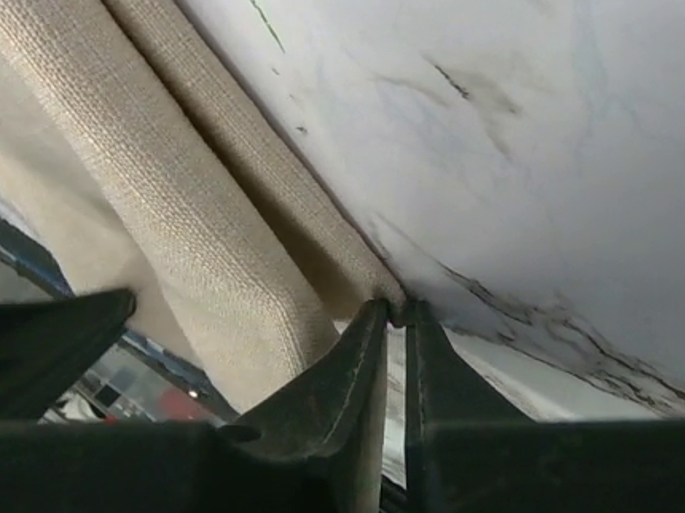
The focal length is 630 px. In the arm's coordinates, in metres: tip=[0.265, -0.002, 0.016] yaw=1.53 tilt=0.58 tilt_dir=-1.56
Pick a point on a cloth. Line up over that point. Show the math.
Cloth: pixel (62, 75)
Where the gripper would land: (407, 301)
Gap right in the image ≈ -0.056 m
Gap up in the image ≈ 0.060 m
Image right, in the arm's axes = (cos(yaw), sin(yaw)) = (cos(1.53), sin(1.53)) = (0.041, 0.999)
Image up, in the arm's axes = (-sin(yaw), cos(yaw)) = (-0.999, 0.041)
Move = gap right × image right + gap up × image up = -0.056 × (0.041, 0.999) + 0.060 × (-0.999, 0.041) = (-0.062, -0.053) m
Target = tip + move = (0.265, -0.002) + (-0.062, -0.053) = (0.203, -0.055) m
Length of the move = √((-0.062)² + (-0.053)²) = 0.082 m
Lined up already (within 0.02 m)? 0.082 ≥ 0.02, so no
